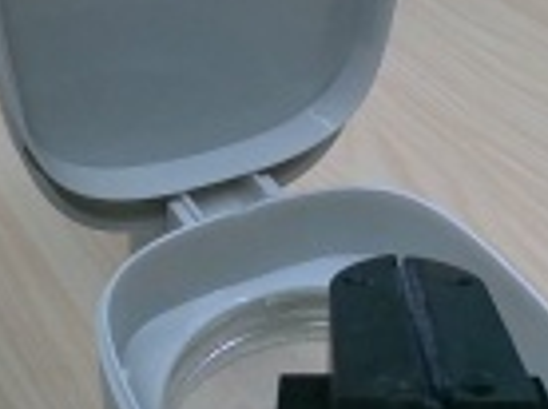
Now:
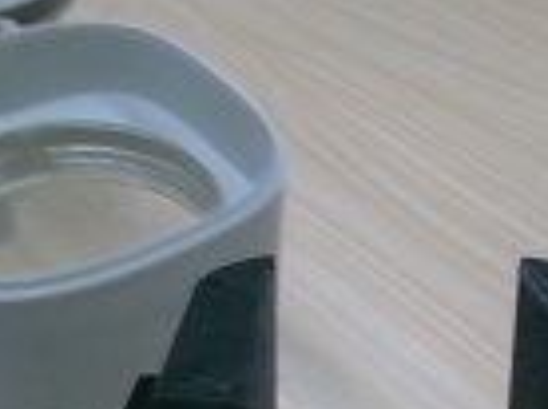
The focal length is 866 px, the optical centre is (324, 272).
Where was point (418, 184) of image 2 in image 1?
out of view
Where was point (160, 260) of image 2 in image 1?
out of view
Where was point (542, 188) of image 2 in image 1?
out of view
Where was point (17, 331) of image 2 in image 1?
out of view
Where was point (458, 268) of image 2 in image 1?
out of view
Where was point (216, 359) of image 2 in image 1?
on the gripper
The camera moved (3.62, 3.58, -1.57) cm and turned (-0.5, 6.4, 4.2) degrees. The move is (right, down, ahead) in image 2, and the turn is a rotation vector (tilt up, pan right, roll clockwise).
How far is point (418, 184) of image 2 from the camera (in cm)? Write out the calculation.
Match in image 1: out of view, so can't triangulate
Depth ≈ 33.2 cm
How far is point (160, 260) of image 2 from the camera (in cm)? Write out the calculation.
Match in image 1: out of view, so can't triangulate
Depth ≈ 14.4 cm
